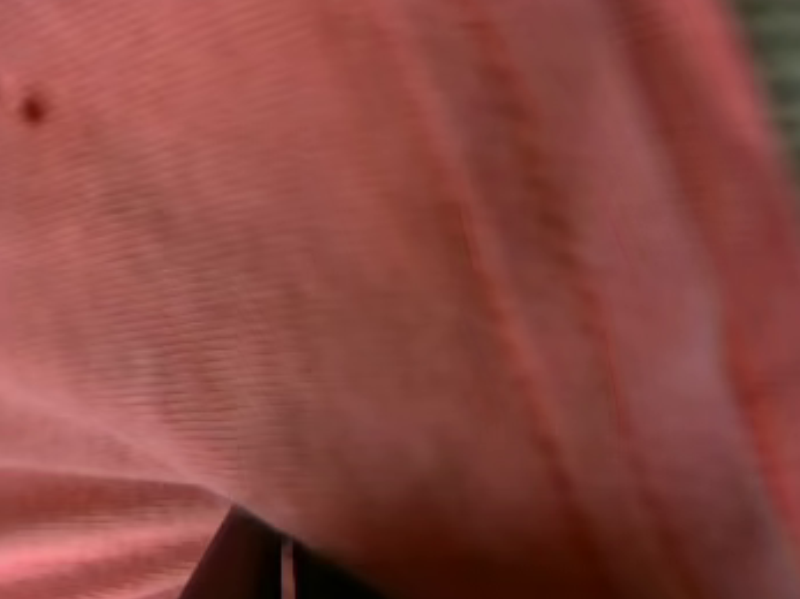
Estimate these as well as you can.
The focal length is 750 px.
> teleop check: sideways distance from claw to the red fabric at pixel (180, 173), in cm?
1.3 cm to the left
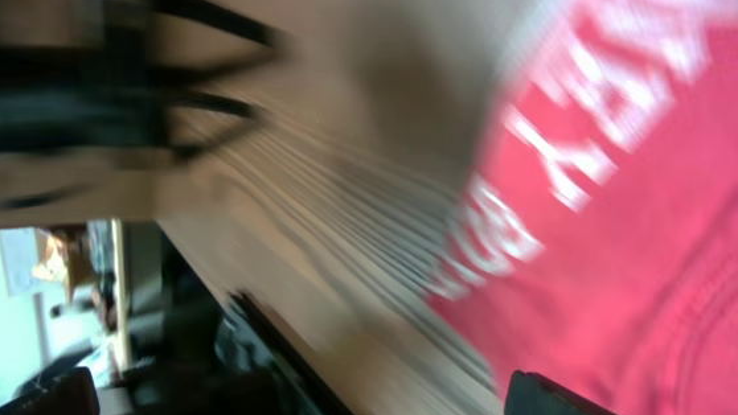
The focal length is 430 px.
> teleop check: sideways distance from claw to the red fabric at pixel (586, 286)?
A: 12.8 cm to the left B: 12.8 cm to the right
B
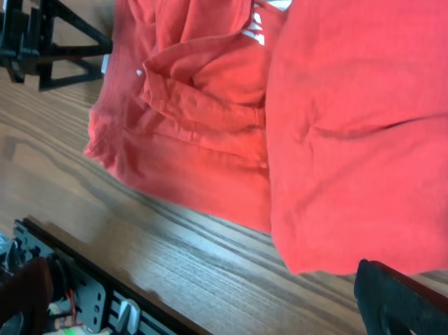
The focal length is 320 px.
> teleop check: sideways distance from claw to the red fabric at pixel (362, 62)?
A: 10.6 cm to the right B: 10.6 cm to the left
A
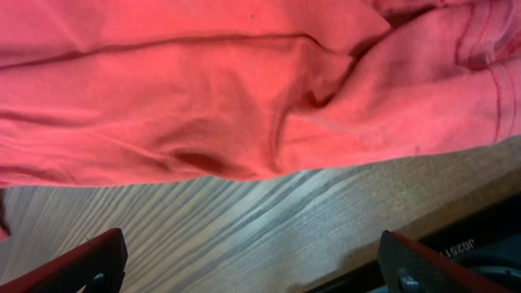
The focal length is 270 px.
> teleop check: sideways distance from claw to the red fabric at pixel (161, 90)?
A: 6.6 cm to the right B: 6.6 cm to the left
B
